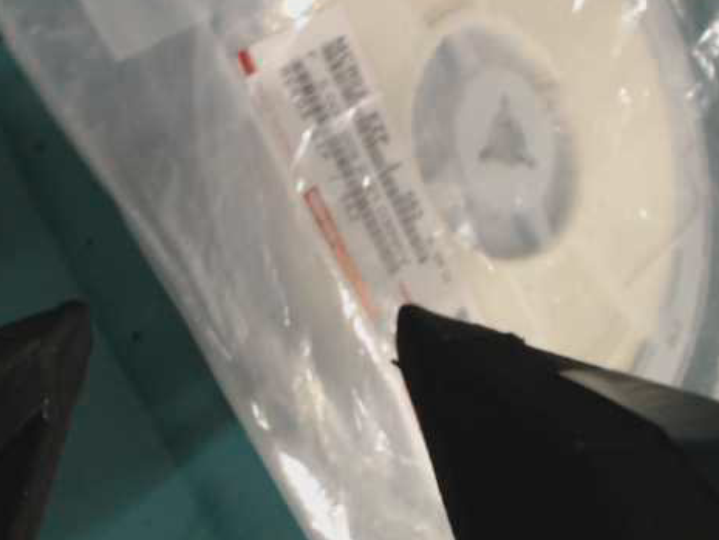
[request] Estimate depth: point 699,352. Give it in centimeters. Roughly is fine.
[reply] 29 centimeters
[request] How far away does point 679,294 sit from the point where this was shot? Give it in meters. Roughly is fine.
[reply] 0.28 meters
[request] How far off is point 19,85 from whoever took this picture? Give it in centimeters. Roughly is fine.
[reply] 16 centimeters
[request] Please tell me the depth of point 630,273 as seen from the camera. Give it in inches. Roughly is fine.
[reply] 11 inches
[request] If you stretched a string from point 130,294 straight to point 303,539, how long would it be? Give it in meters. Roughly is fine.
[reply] 0.06 meters
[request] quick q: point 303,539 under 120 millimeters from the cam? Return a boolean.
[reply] false
